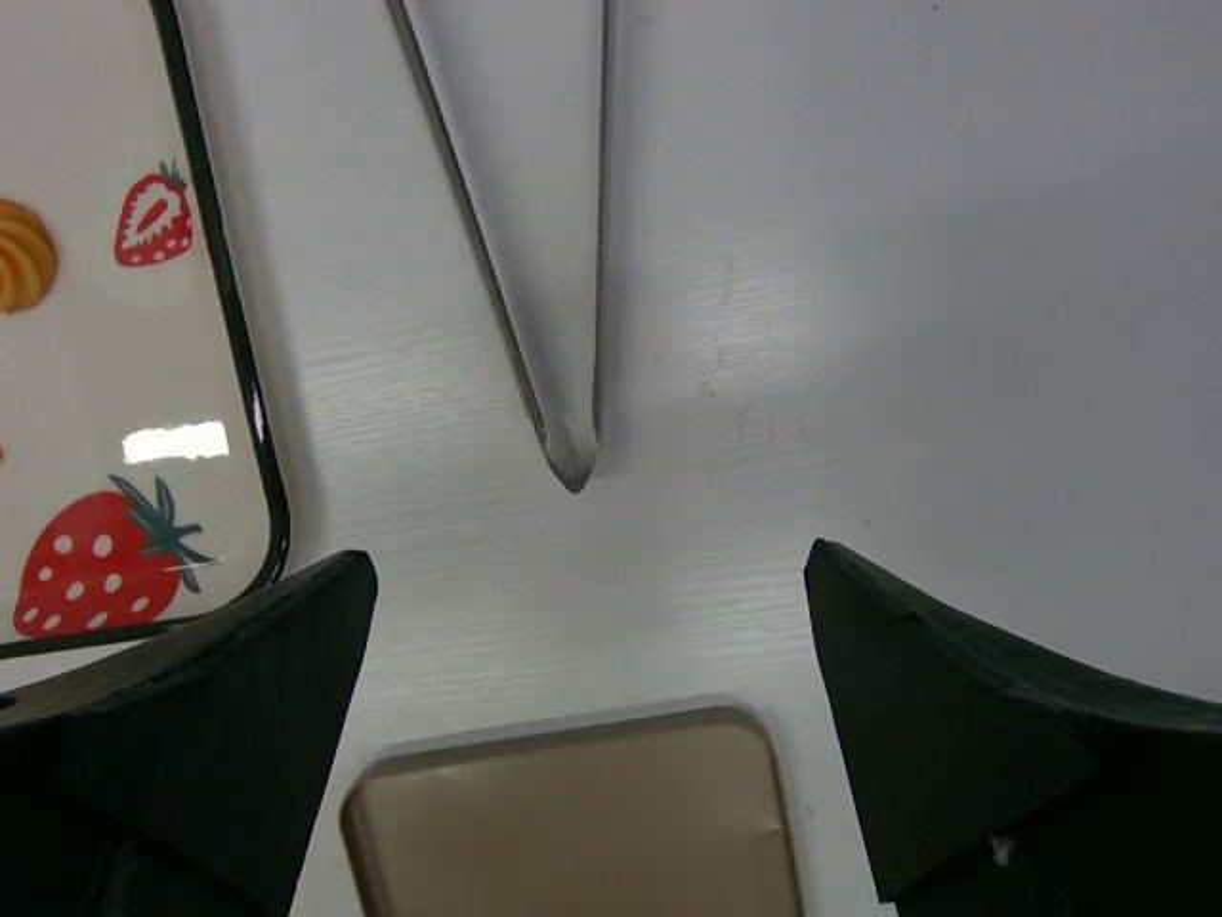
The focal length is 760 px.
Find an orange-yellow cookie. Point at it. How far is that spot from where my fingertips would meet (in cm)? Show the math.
Where the fingertips would meet: at (588, 561), depth ≈ 14.9 cm
Orange-yellow cookie: at (27, 249), depth ≈ 28.1 cm
Ahead = object depth − fingertip depth = 28.1 − 14.9 = 13.2 cm
Right of the fingertips ≈ -21.6 cm
Down from the fingertips ≈ -10.0 cm
Straight-line distance = √(ahead² + right² + down²) = √(13.2² + (-21.6)² + (-10.0)²) = 27.2 cm
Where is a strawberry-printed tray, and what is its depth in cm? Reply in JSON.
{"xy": [142, 495], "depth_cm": 30.1}
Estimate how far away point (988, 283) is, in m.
0.280
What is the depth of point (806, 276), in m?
0.282
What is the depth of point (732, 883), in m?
0.321
